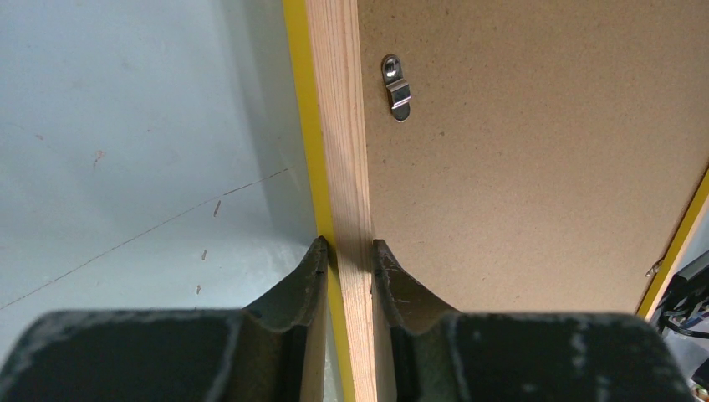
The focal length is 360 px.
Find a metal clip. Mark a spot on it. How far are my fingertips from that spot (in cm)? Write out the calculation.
Where the fingertips would meet: pixel (353, 247), depth ≈ 14.9 cm
Metal clip: pixel (392, 73), depth ≈ 13.2 cm
Forward = object depth - fingertip depth = 13.2 - 14.9 = -1.7 cm
Right of the fingertips ≈ 1.5 cm
Down from the fingertips ≈ -6.6 cm
Distance = sqrt(forward^2 + right^2 + down^2) = sqrt((-1.7)^2 + 1.5^2 + (-6.6)^2) = 7.0 cm
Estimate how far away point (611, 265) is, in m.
0.303
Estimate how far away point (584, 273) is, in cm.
28.5
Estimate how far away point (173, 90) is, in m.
0.105
